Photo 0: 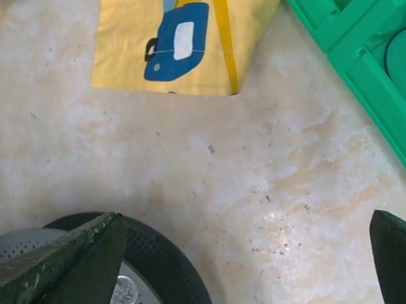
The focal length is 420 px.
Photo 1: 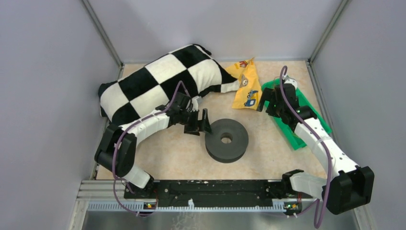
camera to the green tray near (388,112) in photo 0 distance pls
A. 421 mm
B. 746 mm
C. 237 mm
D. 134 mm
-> C. 237 mm
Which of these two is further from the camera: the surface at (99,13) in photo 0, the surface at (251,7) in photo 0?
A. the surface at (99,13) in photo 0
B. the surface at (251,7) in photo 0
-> A. the surface at (99,13) in photo 0
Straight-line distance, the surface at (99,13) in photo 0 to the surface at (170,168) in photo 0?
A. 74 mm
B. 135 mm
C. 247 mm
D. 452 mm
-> B. 135 mm
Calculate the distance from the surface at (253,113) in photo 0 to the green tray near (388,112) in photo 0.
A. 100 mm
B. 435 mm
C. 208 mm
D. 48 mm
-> A. 100 mm
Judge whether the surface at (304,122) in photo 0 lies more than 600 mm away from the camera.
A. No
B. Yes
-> A. No
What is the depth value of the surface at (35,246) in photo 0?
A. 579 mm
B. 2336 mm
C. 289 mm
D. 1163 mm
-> C. 289 mm
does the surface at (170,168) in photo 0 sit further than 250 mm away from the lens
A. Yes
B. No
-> A. Yes
